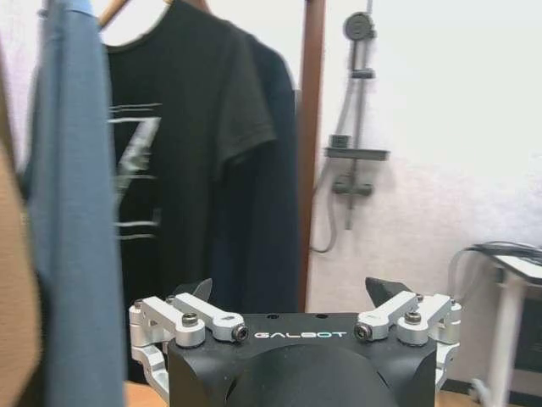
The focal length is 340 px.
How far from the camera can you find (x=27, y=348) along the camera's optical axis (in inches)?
10.95

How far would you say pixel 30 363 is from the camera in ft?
0.92

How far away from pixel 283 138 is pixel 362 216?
3.965ft

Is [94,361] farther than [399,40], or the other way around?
[399,40]

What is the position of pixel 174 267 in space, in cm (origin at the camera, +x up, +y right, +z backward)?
(-9.0, -14.8, -50.6)

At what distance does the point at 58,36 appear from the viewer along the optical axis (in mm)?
289

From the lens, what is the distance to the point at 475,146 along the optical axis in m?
1.46

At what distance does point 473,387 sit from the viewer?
4.965ft

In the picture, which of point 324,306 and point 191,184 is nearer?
point 191,184

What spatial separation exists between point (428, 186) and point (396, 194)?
0.14 m

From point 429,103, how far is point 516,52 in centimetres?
38.0

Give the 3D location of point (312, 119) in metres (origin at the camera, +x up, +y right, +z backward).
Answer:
(0.193, 0.088, -0.728)

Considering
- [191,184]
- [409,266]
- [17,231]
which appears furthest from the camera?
[409,266]

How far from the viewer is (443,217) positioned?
4.990 feet

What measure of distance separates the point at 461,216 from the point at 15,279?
162.7 centimetres

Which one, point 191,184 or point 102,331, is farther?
point 191,184

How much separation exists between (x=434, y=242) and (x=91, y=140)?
61.26 inches

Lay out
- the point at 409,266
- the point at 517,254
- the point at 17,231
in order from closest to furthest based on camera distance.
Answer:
1. the point at 17,231
2. the point at 517,254
3. the point at 409,266

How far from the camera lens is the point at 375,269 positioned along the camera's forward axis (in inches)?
63.38

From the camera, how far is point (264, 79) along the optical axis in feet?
1.54

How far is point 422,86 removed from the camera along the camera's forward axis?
1486mm

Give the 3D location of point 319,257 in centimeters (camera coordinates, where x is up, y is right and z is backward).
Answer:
(-24.3, 23.4, -166.2)

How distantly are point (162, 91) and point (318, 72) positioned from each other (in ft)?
1.19
